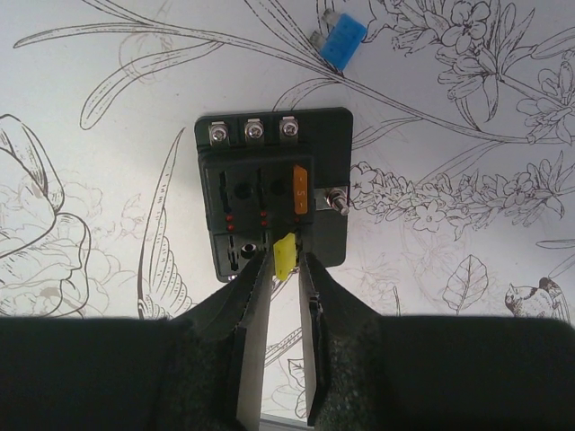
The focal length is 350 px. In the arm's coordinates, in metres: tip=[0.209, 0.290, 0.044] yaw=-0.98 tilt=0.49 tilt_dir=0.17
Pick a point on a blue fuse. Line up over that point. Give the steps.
Blue fuse: at (338, 48)
Spot straight below the gripper: (273, 249)
Offset right in the picture ≈ 0.032 m
Offset up in the picture ≈ 0.081 m
Picture right, in the arm's axes = (cos(yaw), sin(yaw)) = (cos(-0.98), sin(-0.98)) = (0.557, -0.830)
Picture up, in the arm's axes = (-sin(yaw), cos(yaw)) = (0.830, 0.557)
Move = offset right * picture right + offset up * picture up = 0.032 * (0.557, -0.830) + 0.081 * (0.830, 0.557) = (0.085, 0.019) m
Goal = tip + move = (0.209, 0.290) + (0.085, 0.019) = (0.294, 0.309) m
Distance to move = sqrt(0.085^2 + 0.019^2) = 0.087 m
Lined up before moving (within 0.02 m)? 0.087 >= 0.02, so no
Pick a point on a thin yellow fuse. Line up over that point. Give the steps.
Thin yellow fuse: at (284, 249)
Spot straight below the gripper: (273, 249)
Offset right in the picture ≈ 0.004 m
Offset up in the picture ≈ -0.001 m
Picture right, in the arm's axes = (cos(yaw), sin(yaw)) = (cos(-0.98), sin(-0.98)) = (0.557, -0.830)
Picture up, in the arm's axes = (-sin(yaw), cos(yaw)) = (0.830, 0.557)
Move = offset right * picture right + offset up * picture up = 0.004 * (0.557, -0.830) + (-0.001) * (0.830, 0.557) = (0.001, -0.004) m
Goal = tip + move = (0.209, 0.290) + (0.001, -0.004) = (0.210, 0.286) m
Distance to move = sqrt(0.001^2 + (-0.004)^2) = 0.004 m
Lined up before moving (within 0.02 m)? 0.004 < 0.02, so yes
